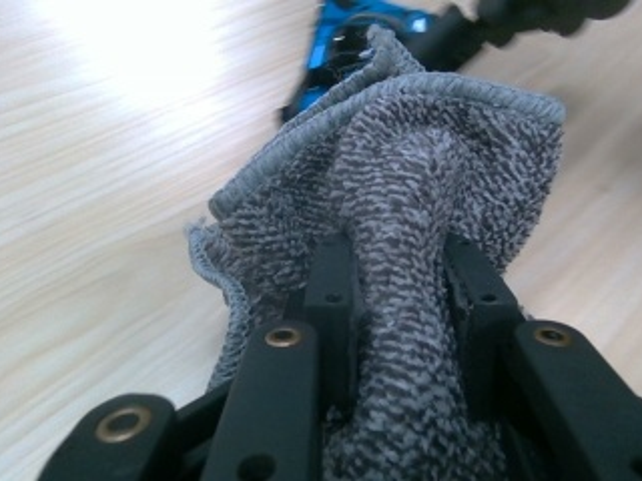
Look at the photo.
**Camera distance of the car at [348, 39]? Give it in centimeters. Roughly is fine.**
21 cm

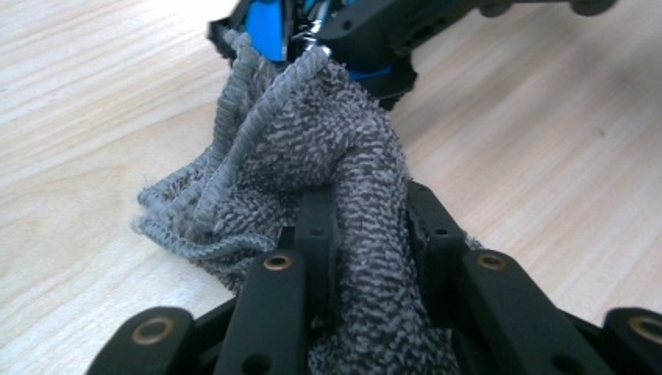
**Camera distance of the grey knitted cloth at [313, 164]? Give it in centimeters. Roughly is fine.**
8 cm

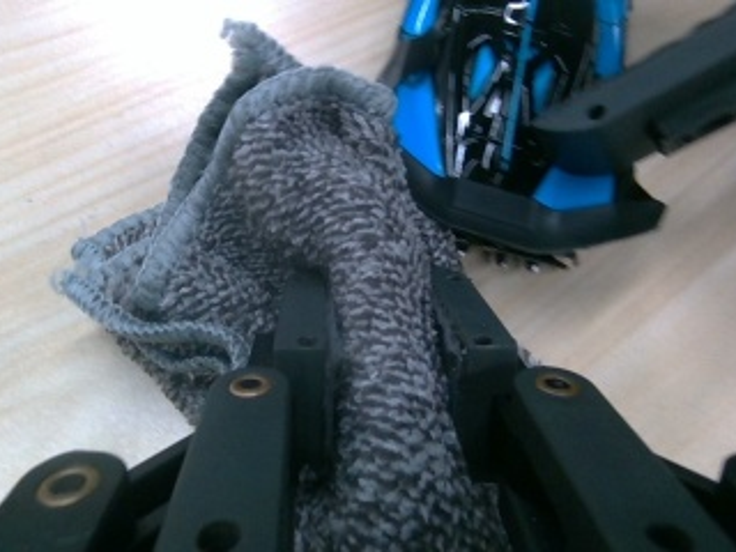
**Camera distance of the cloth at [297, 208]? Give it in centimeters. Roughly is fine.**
8 cm

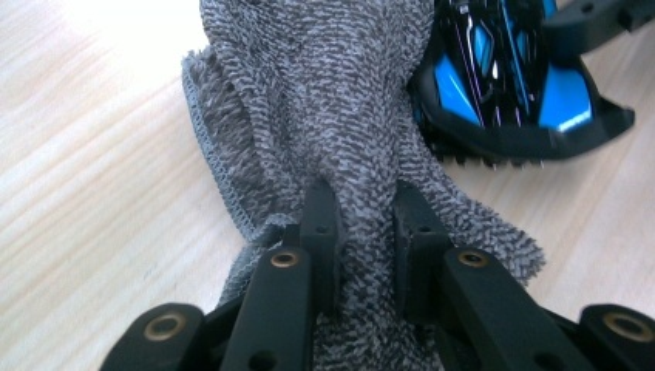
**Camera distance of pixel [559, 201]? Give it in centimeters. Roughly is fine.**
13 cm

